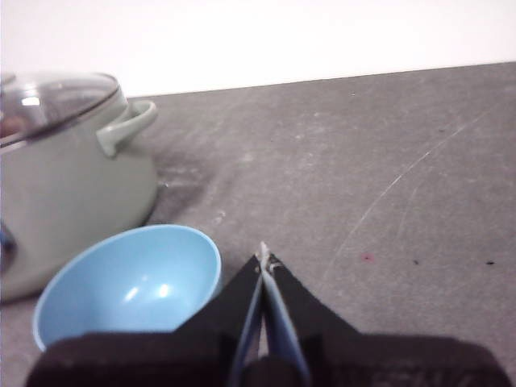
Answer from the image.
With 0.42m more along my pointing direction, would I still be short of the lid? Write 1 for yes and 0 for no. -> 0
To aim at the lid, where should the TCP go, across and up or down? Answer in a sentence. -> Shift 0.244m left and 0.022m up.
